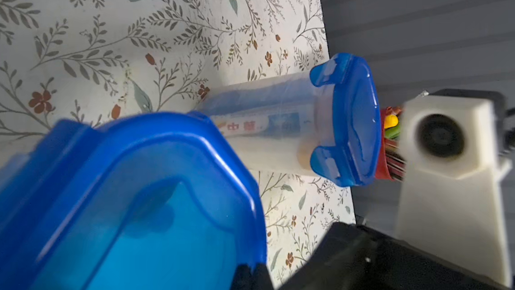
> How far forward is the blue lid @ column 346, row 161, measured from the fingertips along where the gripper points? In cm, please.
Approx. 9.4cm.
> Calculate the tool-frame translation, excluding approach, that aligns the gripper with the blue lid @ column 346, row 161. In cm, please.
Move 6.3cm to the right and 2.8cm down.
